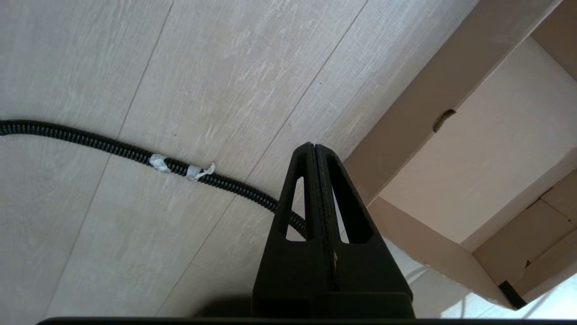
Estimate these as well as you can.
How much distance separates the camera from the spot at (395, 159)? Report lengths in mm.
Approximately 323 mm.
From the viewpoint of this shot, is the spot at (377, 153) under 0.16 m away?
no
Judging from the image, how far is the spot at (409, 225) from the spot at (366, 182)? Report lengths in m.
Looks like 0.13 m.
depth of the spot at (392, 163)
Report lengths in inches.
It's 13 in away.
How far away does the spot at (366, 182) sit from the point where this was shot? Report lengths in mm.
It's about 352 mm away.
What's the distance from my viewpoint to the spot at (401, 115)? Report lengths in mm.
Maybe 348 mm.
